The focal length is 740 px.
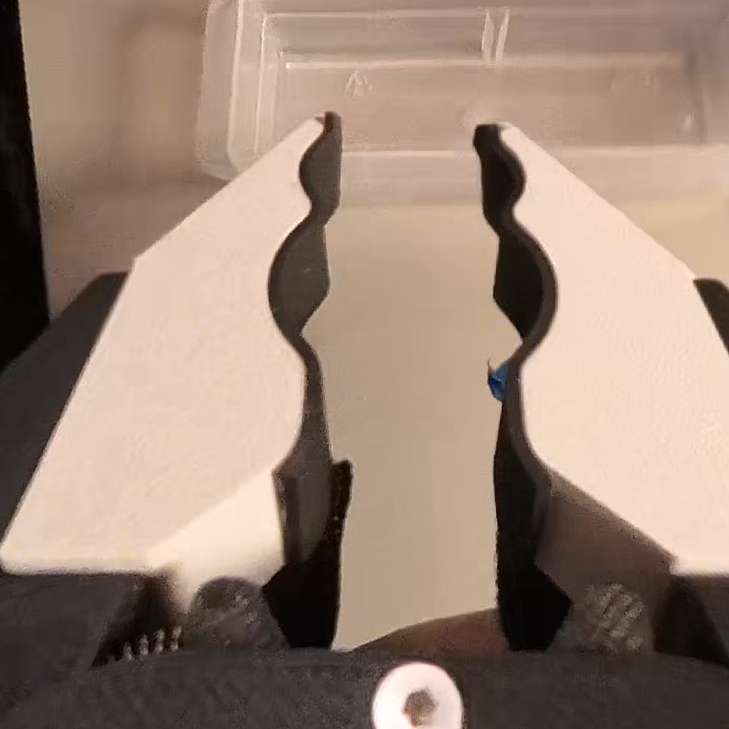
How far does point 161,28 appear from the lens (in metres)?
0.228

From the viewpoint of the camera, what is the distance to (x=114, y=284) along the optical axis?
0.095m

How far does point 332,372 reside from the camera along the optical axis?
211mm

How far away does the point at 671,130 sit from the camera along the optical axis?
0.208 m
